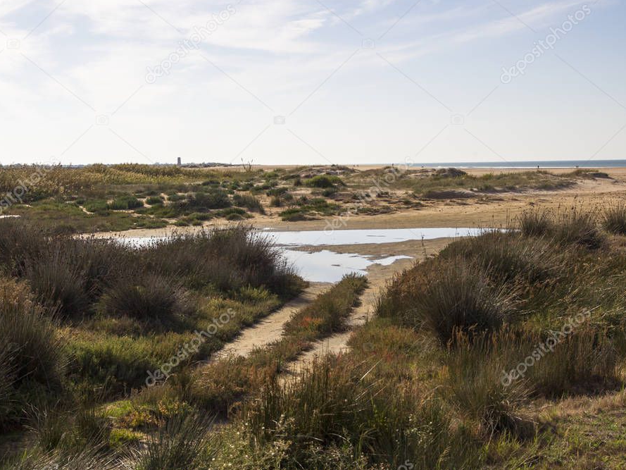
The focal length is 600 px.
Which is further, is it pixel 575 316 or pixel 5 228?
pixel 5 228

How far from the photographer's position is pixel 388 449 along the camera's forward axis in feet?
16.0

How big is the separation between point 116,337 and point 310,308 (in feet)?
12.8

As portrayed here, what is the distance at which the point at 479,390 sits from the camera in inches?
240

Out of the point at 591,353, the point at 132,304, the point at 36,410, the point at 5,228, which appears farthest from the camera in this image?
the point at 5,228

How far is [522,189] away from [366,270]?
2785 cm

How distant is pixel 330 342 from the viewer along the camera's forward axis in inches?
390

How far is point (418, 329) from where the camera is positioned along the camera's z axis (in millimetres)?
9660

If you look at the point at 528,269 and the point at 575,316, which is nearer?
the point at 575,316

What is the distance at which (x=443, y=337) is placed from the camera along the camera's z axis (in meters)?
8.99

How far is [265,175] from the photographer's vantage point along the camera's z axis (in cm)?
5881

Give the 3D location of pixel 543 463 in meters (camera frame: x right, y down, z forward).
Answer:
(2.02, 1.99, 5.18)

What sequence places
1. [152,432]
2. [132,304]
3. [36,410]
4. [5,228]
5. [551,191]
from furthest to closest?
[551,191]
[5,228]
[132,304]
[36,410]
[152,432]

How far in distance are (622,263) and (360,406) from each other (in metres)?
8.58

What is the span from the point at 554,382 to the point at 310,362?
3.11 m

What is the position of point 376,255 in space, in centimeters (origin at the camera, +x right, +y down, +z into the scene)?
(207, 67, 1951)

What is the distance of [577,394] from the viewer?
6.98 m

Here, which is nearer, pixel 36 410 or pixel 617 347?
pixel 36 410

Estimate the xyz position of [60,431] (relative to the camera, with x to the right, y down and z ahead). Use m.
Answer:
(-2.23, 1.73, 5.36)

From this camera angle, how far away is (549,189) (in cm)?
4196

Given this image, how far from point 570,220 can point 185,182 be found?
37878mm

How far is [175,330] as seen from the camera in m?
10.1

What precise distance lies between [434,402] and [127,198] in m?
31.1
